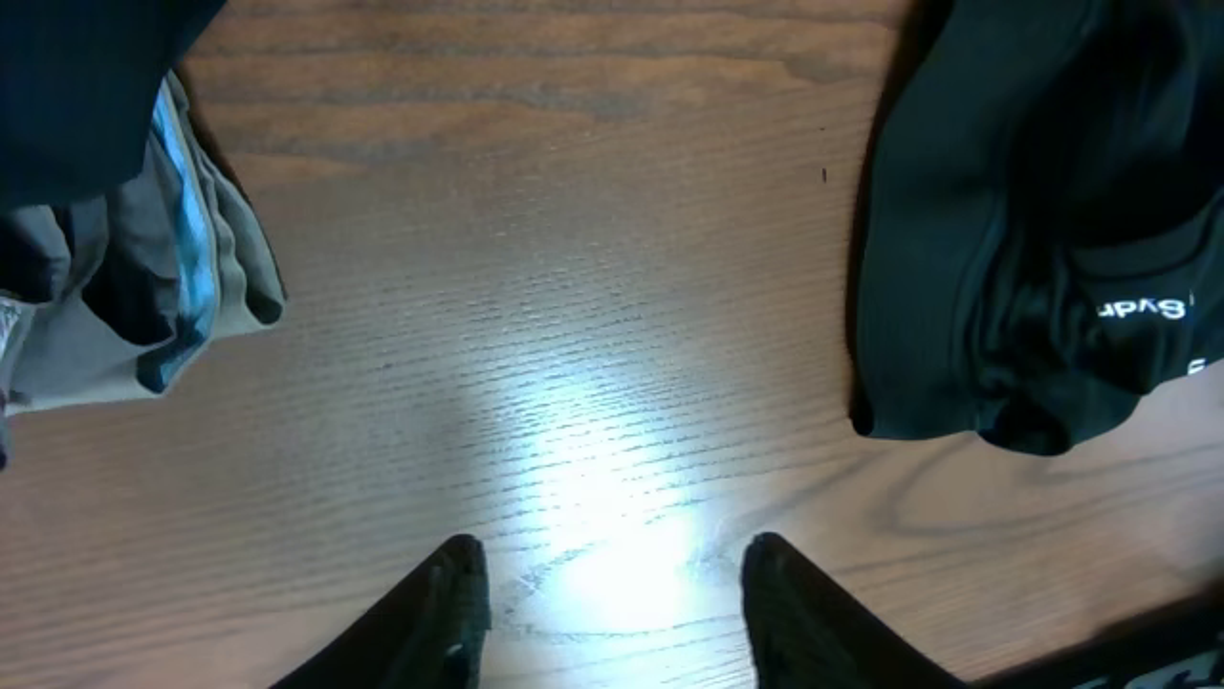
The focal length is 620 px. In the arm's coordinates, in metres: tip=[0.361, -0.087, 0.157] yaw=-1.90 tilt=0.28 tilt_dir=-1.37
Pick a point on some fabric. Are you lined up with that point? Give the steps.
Fabric: at (1039, 309)
Spot straight below the gripper: (514, 303)
Gap right in the picture ~ 0.231 m
Gap up in the picture ~ -0.007 m
Picture right, in the arm's axes = (cos(yaw), sin(yaw)) = (cos(-1.90), sin(-1.90)) = (-0.323, -0.946)
Picture up, in the arm's axes = (-sin(yaw), cos(yaw)) = (0.946, -0.323)
Move = gap right * picture right + gap up * picture up = 0.231 * (-0.323, -0.946) + (-0.007) * (0.946, -0.323) = (-0.081, -0.216) m
New position = tip + move = (0.361, -0.087) + (-0.081, -0.216) = (0.280, -0.303) m
Distance to move = sqrt((-0.081)**2 + (-0.216)**2) = 0.231 m
Lined up (within 0.02 m)? 0.231 >= 0.02, so no
